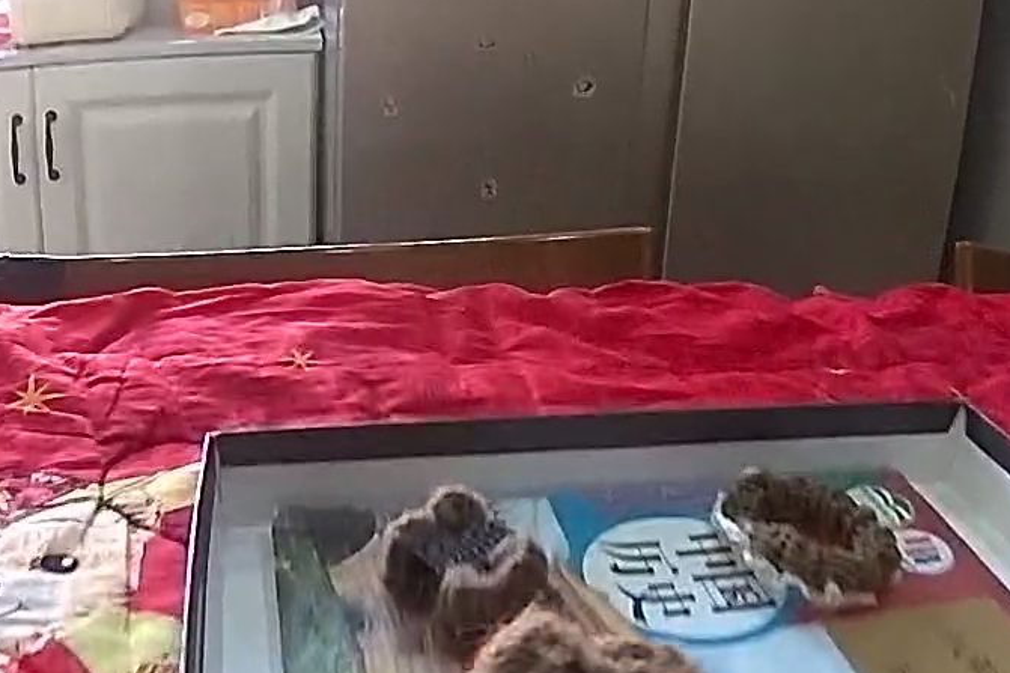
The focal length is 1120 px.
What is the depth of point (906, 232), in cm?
161.3
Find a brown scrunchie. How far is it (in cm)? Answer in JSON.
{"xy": [824, 551], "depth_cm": 37.7}
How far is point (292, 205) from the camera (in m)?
1.716
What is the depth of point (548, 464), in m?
0.432
